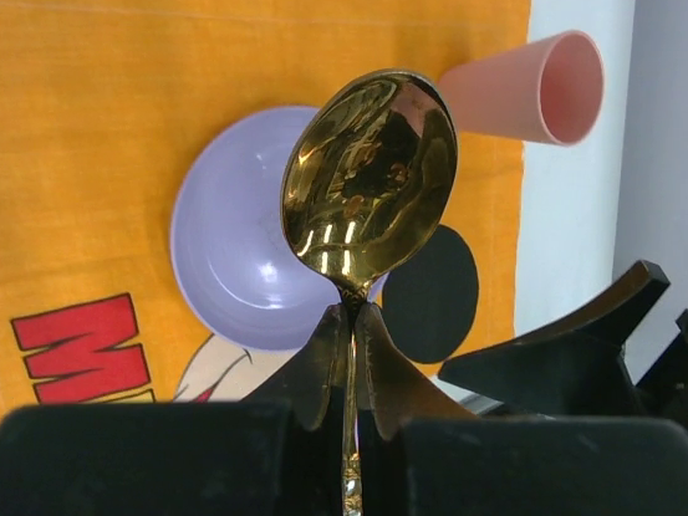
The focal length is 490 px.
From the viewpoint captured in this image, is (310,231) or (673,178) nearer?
(310,231)

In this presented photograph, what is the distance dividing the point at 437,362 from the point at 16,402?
397 mm

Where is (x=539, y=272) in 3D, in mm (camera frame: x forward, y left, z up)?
(622, -251, -19)

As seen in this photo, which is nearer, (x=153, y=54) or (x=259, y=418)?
(x=259, y=418)

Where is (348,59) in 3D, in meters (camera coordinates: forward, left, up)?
(0.403, -0.004, 0.167)

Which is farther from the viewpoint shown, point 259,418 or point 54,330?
point 54,330

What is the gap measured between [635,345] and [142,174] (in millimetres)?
773

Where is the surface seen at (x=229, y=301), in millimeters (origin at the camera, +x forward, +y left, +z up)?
(389, 91, -35)

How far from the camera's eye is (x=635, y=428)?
33mm

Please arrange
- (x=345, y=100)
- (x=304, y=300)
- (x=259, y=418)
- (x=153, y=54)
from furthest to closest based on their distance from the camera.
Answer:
(x=304, y=300) → (x=153, y=54) → (x=345, y=100) → (x=259, y=418)

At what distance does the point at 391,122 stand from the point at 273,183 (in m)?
0.268

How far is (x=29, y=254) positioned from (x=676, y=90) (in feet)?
2.438

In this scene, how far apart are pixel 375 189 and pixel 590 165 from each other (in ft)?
1.944

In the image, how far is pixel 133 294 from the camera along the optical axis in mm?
355

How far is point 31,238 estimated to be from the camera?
1.027 feet

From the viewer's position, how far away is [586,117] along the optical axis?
401mm

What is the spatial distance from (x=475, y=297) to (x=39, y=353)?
429 mm

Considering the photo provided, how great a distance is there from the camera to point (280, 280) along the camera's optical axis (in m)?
0.414

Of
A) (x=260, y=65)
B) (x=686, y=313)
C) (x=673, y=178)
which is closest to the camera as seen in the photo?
(x=686, y=313)

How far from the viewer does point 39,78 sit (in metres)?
0.295

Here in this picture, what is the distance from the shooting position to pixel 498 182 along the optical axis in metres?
0.535

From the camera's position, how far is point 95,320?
344 millimetres

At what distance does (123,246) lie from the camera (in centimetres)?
34.5
